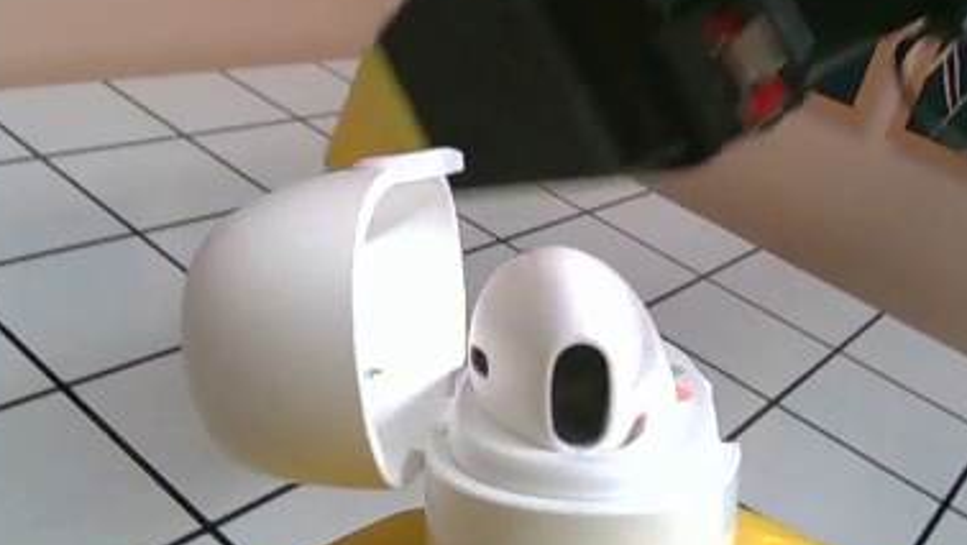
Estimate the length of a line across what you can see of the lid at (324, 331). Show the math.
Physical size ~ 2.5 cm
Edges: (324, 177), (324, 482)
Apparent size = 482 - 177 = 305 px
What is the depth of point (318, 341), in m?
0.08
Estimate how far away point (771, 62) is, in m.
0.17
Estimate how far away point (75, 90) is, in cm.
69.1
